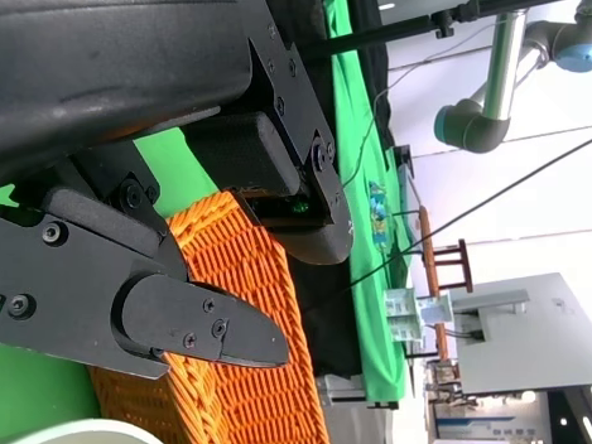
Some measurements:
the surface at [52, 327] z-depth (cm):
9.0
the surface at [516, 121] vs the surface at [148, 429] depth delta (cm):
163.7
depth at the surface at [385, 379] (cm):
93.7
